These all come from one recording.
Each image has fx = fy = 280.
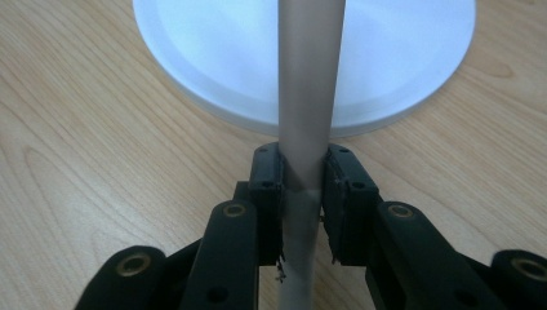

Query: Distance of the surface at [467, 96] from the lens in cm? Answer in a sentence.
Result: It's about 16.1 centimetres away.
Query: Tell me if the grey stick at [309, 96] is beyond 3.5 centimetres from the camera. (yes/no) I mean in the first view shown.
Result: Yes
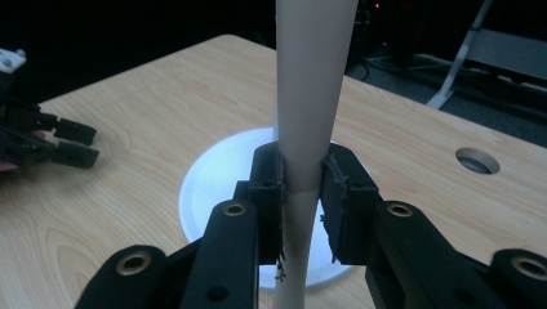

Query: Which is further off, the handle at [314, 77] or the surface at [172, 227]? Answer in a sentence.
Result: The surface at [172, 227], it's more distant.
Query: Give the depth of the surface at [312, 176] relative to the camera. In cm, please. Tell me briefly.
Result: About 9.2 centimetres from the camera.
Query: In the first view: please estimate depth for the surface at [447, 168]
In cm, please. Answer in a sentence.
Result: It's about 14.6 centimetres away.
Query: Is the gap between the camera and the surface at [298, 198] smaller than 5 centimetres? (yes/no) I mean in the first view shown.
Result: No
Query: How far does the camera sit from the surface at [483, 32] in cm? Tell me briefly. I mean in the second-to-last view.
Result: About 17.8 centimetres from the camera.
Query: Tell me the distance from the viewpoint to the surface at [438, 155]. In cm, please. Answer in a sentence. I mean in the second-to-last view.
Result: That's 14.9 centimetres.
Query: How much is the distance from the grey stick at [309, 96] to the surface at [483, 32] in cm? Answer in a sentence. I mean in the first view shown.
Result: I get 17.2 centimetres.
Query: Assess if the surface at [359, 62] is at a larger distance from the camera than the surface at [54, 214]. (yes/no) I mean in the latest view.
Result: Yes
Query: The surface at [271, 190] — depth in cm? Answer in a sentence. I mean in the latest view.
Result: The camera is 7.4 centimetres from the surface at [271, 190].
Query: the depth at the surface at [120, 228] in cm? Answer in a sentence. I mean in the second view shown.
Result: It's 27.8 centimetres away.
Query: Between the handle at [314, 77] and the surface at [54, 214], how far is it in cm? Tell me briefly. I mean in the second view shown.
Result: Close to 33.0 centimetres.
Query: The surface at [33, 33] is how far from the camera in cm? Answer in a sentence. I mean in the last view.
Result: The camera is 107.6 centimetres from the surface at [33, 33].
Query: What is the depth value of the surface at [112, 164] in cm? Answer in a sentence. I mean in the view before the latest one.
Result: It's 14.2 centimetres away.
